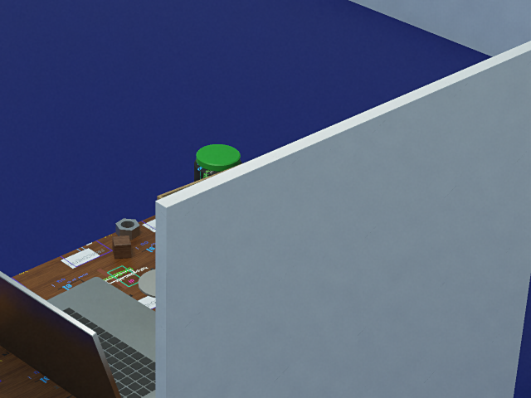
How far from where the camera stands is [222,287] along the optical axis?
2.03m

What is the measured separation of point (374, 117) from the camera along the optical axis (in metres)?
2.11

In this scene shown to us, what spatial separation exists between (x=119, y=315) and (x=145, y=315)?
0.04 metres

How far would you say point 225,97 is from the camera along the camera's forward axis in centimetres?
509.8

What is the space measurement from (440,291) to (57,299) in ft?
2.19

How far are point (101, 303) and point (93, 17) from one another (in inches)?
120.98

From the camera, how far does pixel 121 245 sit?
9.148 ft

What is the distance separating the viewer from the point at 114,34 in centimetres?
548.7

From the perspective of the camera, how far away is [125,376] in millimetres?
2486

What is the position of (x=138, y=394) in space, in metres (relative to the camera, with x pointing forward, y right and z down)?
(2.448, -0.196, 0.301)

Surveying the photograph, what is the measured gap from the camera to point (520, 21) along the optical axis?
17.371 feet

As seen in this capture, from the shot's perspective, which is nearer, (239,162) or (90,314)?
(90,314)

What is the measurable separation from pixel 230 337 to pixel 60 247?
226.4 centimetres

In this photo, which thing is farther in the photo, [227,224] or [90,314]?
[90,314]

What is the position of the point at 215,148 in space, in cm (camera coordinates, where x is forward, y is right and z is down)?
(292.1, -9.2, -9.2)

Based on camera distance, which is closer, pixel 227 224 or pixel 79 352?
pixel 227 224

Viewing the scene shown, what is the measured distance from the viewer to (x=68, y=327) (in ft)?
7.47
